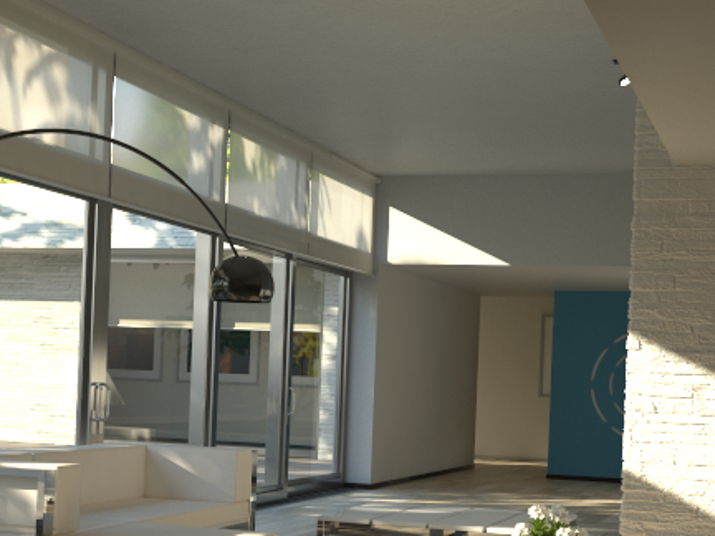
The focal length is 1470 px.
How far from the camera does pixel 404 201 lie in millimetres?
14323

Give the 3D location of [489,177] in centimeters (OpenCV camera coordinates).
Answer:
(124, -84, 1410)

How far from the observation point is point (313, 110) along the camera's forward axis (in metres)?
11.0

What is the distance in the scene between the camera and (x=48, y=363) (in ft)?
27.2

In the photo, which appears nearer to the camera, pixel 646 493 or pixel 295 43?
pixel 646 493

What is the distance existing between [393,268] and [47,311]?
22.7 ft

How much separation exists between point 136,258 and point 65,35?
5.44 ft

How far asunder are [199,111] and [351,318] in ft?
15.0

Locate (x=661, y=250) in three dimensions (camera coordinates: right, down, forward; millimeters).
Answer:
(1209, -65, 5960)

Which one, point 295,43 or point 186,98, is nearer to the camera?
point 295,43

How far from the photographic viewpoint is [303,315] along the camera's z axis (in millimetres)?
13140

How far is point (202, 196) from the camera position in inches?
404

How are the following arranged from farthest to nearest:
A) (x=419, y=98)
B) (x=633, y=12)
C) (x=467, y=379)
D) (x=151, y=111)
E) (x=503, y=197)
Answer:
1. (x=467, y=379)
2. (x=503, y=197)
3. (x=419, y=98)
4. (x=151, y=111)
5. (x=633, y=12)

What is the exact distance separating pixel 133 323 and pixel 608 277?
6.91 metres

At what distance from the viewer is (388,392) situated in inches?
580

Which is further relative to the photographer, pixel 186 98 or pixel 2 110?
pixel 186 98

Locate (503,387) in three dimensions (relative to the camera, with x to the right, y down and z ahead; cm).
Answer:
(210, 174, 2123)

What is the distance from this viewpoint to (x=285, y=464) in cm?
1232

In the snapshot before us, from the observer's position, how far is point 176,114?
32.2 ft

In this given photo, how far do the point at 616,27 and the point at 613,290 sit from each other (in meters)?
13.4

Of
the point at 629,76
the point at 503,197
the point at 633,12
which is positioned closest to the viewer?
the point at 633,12

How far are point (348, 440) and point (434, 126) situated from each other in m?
3.93

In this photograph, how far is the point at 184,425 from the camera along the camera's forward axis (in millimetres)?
10150
